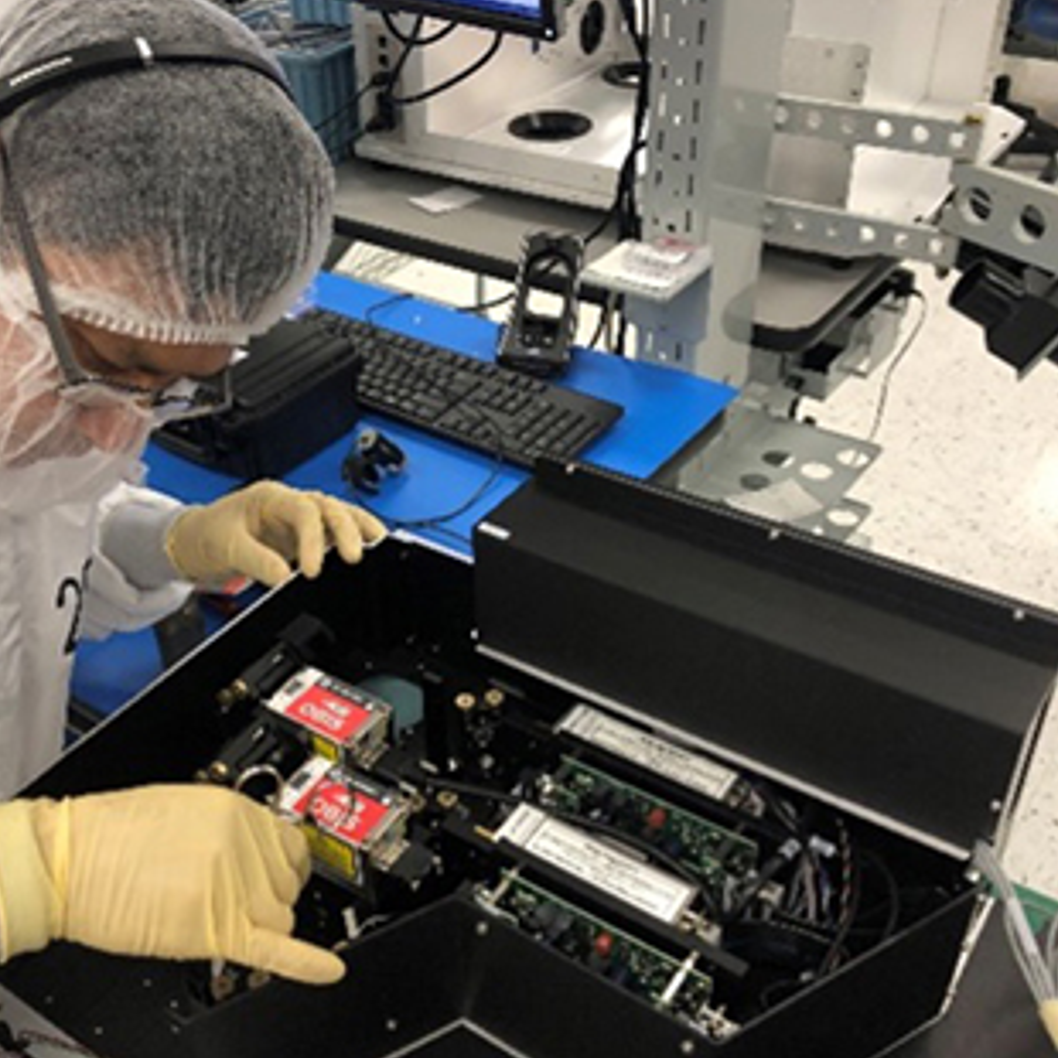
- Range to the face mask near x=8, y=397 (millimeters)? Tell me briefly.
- The range from the camera to the face mask near x=8, y=397 is 962 millimeters.
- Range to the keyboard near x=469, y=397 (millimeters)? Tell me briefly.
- The range from the camera to the keyboard near x=469, y=397 is 1497 millimeters.
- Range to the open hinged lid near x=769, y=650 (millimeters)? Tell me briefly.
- The range from the camera to the open hinged lid near x=769, y=650 is 929 millimeters.
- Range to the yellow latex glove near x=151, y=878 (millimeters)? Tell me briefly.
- The range from the camera to the yellow latex glove near x=151, y=878 is 929 millimeters.
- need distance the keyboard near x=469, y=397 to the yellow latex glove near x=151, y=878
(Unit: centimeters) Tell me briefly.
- The distance from the keyboard near x=469, y=397 to the yellow latex glove near x=151, y=878 is 67.4 centimeters.
